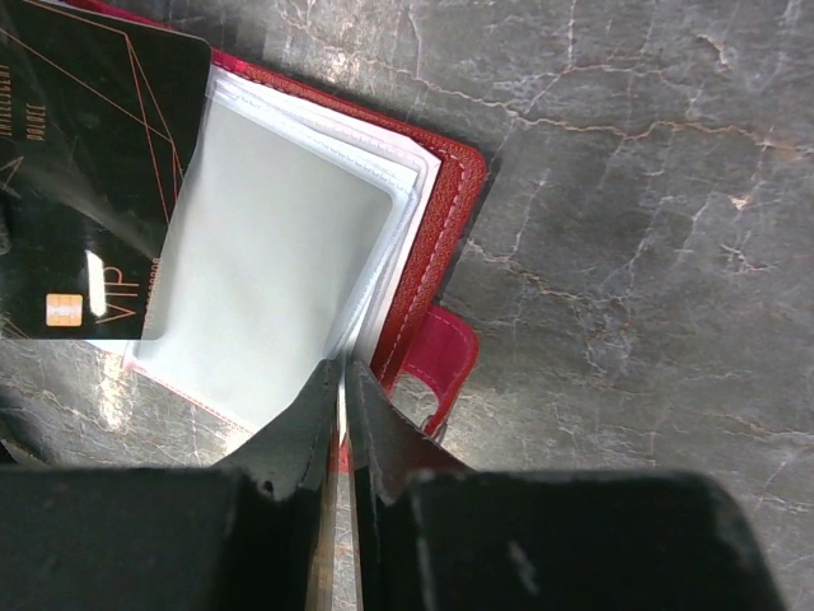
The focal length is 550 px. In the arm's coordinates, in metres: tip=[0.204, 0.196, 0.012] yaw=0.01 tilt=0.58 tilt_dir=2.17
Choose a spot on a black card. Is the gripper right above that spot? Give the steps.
Black card: pixel (59, 88)
Spot straight below the gripper: (350, 360)
Offset right in the picture ≈ -0.054 m
Offset up in the picture ≈ 0.072 m
Picture right, in the arm's axes = (cos(yaw), sin(yaw)) = (cos(0.01), sin(0.01)) = (1.000, 0.010)
Picture up, in the arm's axes = (-sin(yaw), cos(yaw)) = (-0.010, 1.000)
Move = offset right * picture right + offset up * picture up = -0.054 * (1.000, 0.010) + 0.072 * (-0.010, 1.000) = (-0.055, 0.071) m
New position = tip + move = (0.204, 0.196) + (-0.055, 0.071) = (0.149, 0.267) m
Length of the move = sqrt((-0.055)^2 + 0.071^2) = 0.090 m
Lined up (within 0.02 m)? 0.090 >= 0.02, so no
